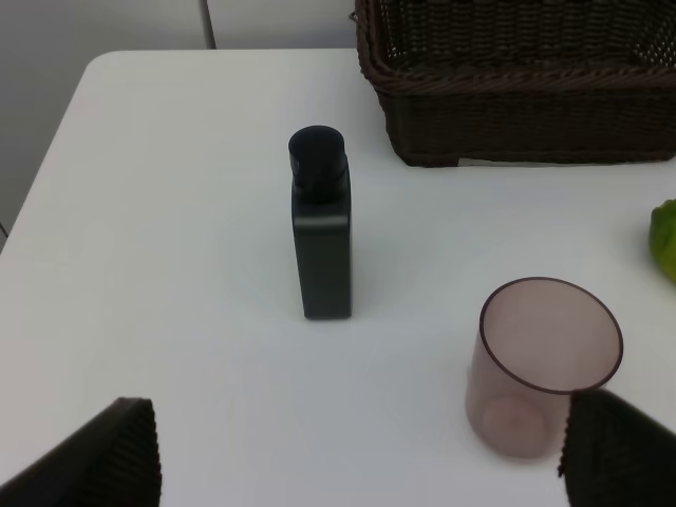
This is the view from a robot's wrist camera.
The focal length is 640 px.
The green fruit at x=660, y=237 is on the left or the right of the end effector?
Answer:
right
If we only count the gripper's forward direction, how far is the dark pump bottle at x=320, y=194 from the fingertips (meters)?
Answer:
0.235 m
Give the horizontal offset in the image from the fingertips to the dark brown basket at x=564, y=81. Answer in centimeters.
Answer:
14.9 cm to the right
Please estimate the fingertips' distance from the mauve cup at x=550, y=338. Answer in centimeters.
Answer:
25.1 cm
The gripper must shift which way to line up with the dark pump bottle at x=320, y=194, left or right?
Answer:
left
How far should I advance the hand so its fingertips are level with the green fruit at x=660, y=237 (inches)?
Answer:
12.1 in
